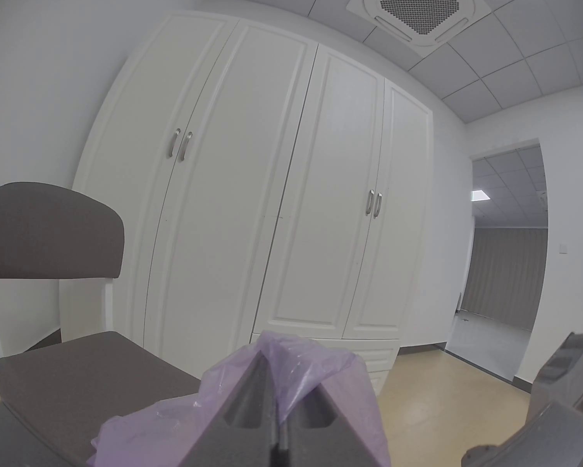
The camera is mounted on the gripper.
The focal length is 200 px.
What is the Euclidean distance between the spot at x=214, y=204 and the spot at x=289, y=154 in cm? Just the number. Answer: 33.3
If I drew a straight line from the spot at x=308, y=234 to the spot at x=391, y=303, how long would it be in cm? Just the number. Answer: 55.7
Looking at this photo, what's the depth of the spot at x=214, y=204 in cm? Just the number. Answer: 65.1
